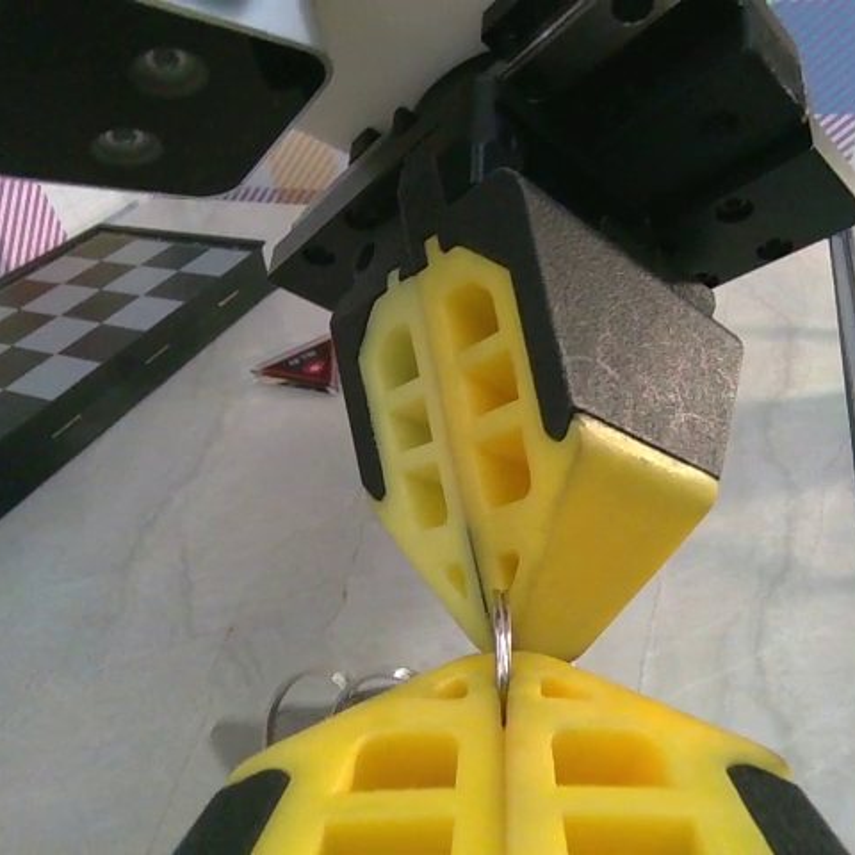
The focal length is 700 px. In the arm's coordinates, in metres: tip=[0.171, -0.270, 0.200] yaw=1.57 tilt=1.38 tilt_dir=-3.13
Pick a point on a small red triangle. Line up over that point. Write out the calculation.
Small red triangle: at (305, 366)
Where the gripper would land: below the picture
Offset right in the picture ≈ -0.145 m
Offset up in the picture ≈ 0.356 m
Picture right, in the arm's axes = (cos(yaw), sin(yaw)) = (cos(1.57), sin(1.57)) = (0.001, 1.000)
Picture up, in the arm's axes = (-sin(yaw), cos(yaw)) = (-1.000, 0.001)
Move = offset right × picture right + offset up × picture up = -0.145 × (0.001, 1.000) + 0.356 × (-1.000, 0.001) = (-0.356, -0.145) m
New position = tip + move = (0.171, -0.270) + (-0.356, -0.145) = (-0.185, -0.415) m
Length of the move = √((-0.356)² + (-0.145)²) = 0.384 m
Lined up before moving (within 0.02 m)? 0.384 ≥ 0.02, so no
